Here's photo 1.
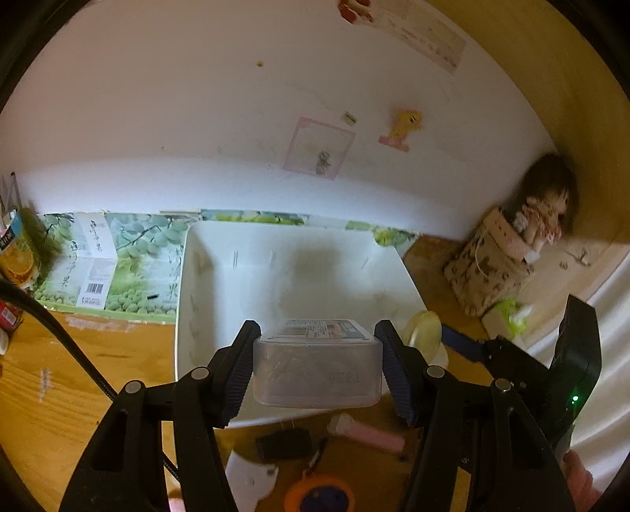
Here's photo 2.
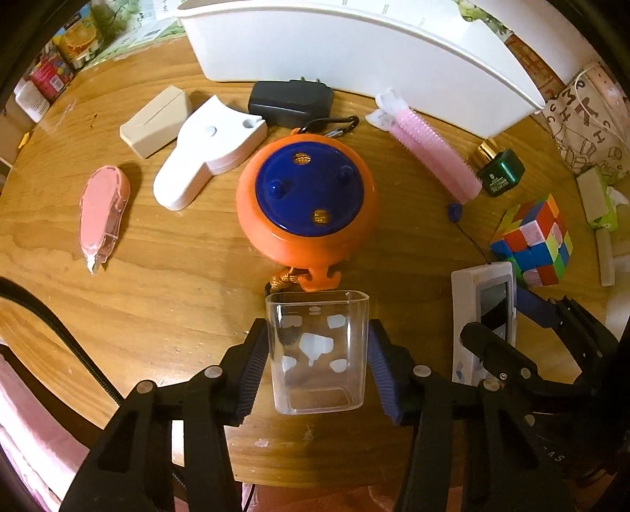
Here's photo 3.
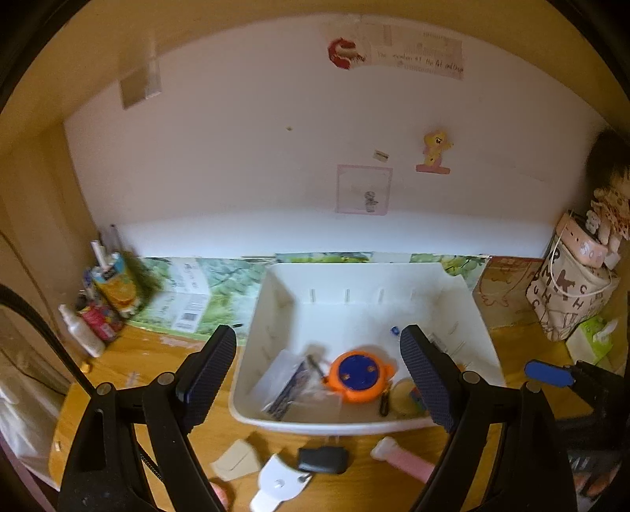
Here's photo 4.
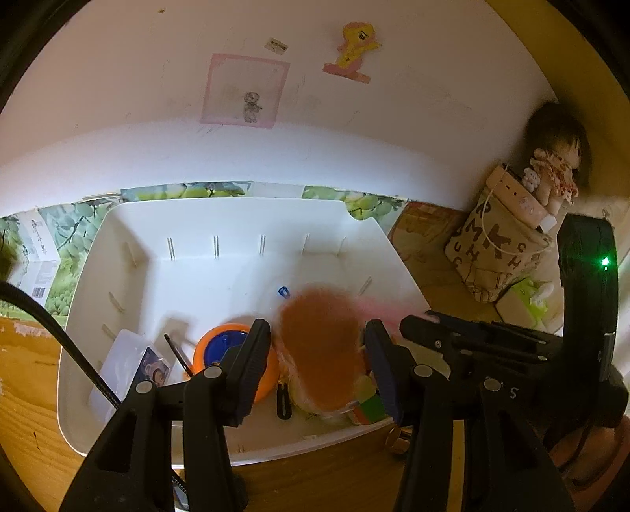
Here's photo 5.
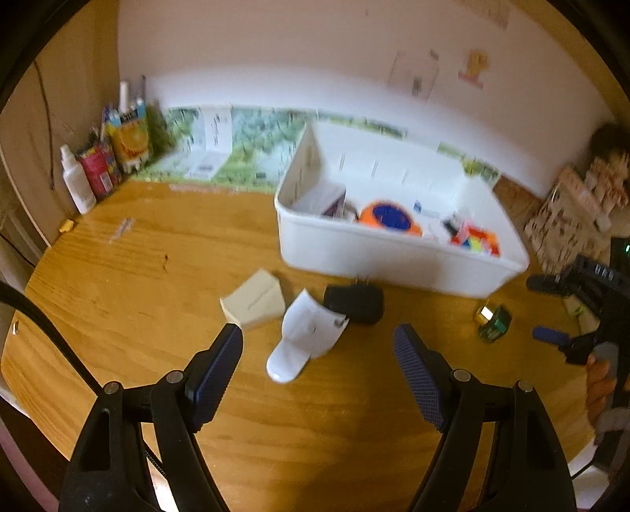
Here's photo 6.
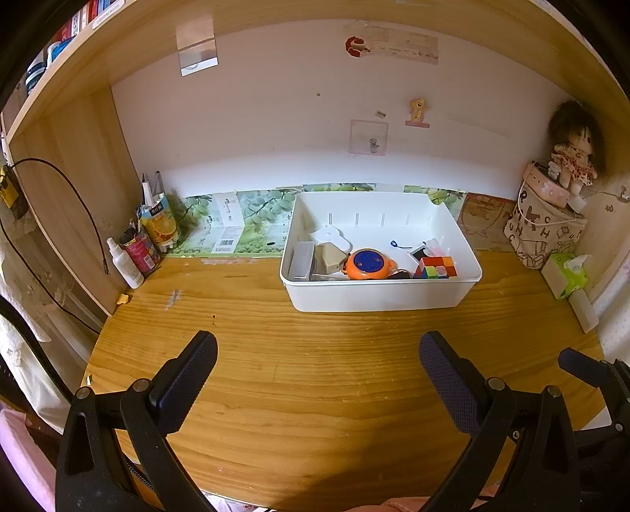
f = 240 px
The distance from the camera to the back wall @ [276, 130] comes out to 40.3 centimetres.
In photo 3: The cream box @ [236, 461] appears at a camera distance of 20.1 centimetres.
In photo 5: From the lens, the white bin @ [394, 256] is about 22.8 centimetres away.
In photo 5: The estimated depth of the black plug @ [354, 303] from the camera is 22.6 centimetres.
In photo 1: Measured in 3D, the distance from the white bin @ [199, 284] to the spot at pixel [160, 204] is 12.3 centimetres.
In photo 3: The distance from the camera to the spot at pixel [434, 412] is 6.5 centimetres.
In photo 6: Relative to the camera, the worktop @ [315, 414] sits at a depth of 27.4 centimetres.
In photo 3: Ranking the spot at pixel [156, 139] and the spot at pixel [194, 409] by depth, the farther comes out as the spot at pixel [156, 139].
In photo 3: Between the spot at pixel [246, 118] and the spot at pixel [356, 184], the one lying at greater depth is the spot at pixel [356, 184].
